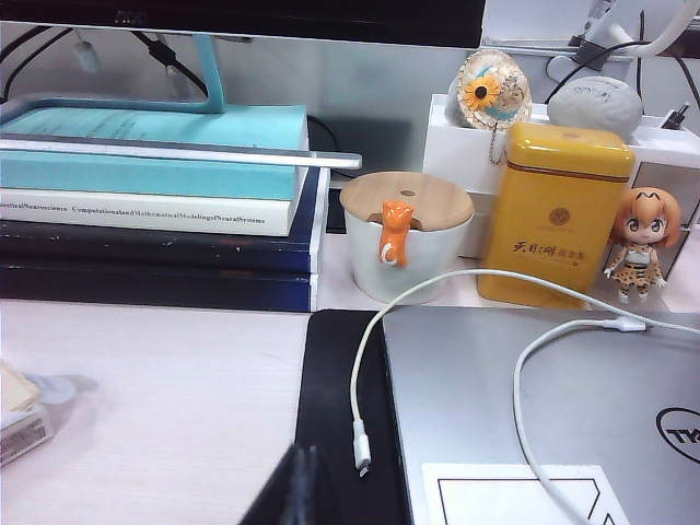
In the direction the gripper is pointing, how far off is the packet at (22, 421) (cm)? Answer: about 10 centimeters
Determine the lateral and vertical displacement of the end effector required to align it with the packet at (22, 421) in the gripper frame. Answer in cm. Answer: left: 16 centimeters, down: 12 centimeters
